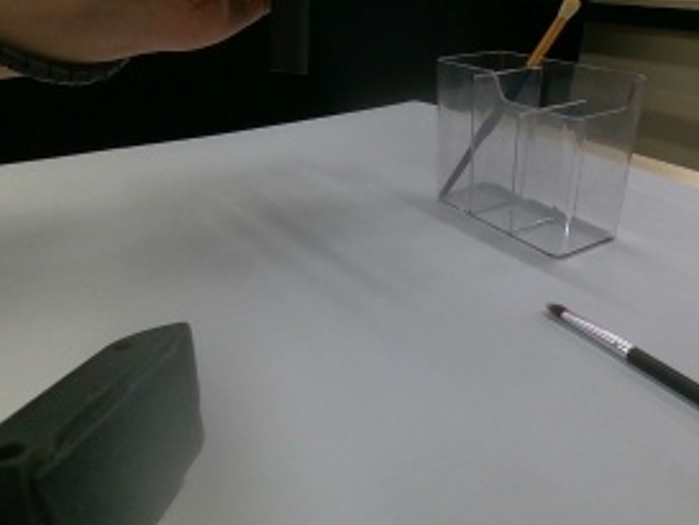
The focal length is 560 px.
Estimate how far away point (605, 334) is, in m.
0.268
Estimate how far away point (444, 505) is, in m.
0.189
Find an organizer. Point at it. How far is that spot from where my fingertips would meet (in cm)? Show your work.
Where the fingertips would meet: at (463, 336), depth ≈ 11.2 cm
Organizer: at (538, 124), depth ≈ 31.3 cm
Forward = object depth − fingertip depth = 31.3 − 11.2 = 20.1 cm
Right of the fingertips ≈ 5.9 cm
Down from the fingertips ≈ -10.8 cm
Straight-line distance = √(forward² + right² + down²) = √(20.1² + 5.9² + (-10.8)²) = 23.6 cm
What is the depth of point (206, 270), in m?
0.336
